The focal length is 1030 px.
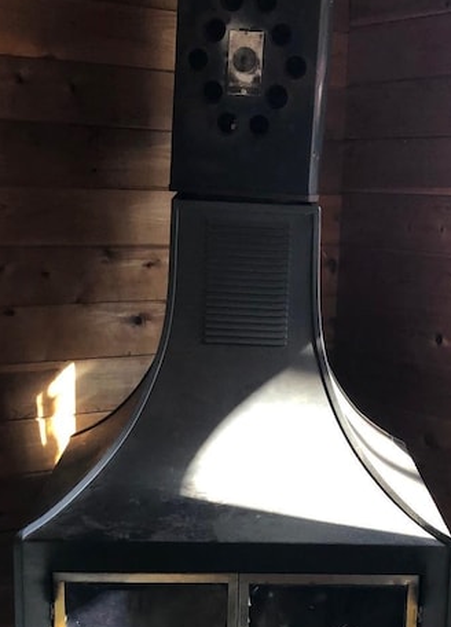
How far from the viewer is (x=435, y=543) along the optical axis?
1611 mm

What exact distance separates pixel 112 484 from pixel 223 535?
0.74ft

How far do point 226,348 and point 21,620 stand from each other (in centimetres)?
59

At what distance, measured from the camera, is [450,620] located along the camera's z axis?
1.63m

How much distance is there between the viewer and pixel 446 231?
2.30 metres

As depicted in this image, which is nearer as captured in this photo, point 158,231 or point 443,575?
point 443,575

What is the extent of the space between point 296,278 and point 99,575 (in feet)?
2.10

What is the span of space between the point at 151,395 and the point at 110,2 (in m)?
0.90

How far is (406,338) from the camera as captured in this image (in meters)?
2.42

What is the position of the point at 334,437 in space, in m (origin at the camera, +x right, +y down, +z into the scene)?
(0.19, 0.22, 1.79)

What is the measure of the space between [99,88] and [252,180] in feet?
1.76

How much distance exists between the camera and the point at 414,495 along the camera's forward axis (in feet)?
5.79

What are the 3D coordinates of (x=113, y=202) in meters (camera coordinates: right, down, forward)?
(-0.24, -0.24, 2.28)

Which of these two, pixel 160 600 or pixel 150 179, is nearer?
pixel 160 600

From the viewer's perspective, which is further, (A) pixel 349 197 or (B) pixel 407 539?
(A) pixel 349 197

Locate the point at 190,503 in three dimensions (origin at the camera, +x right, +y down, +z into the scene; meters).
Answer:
(-0.06, 0.31, 1.66)

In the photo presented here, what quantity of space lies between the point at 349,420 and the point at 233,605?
414mm

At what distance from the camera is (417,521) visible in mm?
1666

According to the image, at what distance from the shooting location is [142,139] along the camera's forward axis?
230 cm

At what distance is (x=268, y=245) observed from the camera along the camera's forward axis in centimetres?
188

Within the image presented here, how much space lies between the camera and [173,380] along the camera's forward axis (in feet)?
5.97
